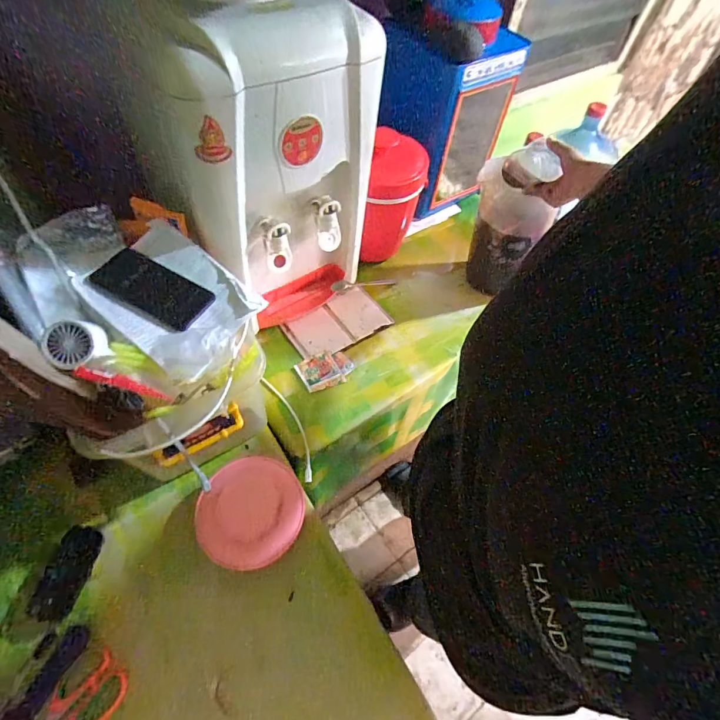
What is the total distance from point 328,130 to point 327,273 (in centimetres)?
30.0

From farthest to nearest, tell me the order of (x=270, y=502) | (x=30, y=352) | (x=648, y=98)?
(x=648, y=98) > (x=270, y=502) > (x=30, y=352)

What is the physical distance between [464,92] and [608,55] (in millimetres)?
1234

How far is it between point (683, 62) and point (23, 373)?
2820mm

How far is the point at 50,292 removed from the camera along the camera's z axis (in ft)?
1.764

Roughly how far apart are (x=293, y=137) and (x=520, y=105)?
4.262 feet

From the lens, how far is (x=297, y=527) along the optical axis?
0.602m

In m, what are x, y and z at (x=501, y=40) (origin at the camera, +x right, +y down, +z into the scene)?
(0.301, -0.680, 0.864)

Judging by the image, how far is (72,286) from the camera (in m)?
0.528

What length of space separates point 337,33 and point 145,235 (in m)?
0.374

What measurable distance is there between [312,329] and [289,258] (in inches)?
7.12

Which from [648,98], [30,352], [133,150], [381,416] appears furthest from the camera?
[648,98]

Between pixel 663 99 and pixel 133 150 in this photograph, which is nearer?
pixel 133 150

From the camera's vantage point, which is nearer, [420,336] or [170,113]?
[170,113]

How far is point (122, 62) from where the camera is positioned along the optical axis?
0.419m

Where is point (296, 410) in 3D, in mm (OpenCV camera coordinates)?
(-118, 93, 753)

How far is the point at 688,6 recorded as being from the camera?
167.5 centimetres

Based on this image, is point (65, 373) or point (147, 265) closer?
point (65, 373)

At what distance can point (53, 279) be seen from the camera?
536 millimetres

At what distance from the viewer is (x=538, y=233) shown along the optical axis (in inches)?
30.88

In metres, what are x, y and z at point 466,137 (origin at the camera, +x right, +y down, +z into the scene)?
(0.256, -0.536, 0.979)

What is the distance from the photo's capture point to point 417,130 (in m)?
0.893

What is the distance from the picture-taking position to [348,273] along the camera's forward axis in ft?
2.858
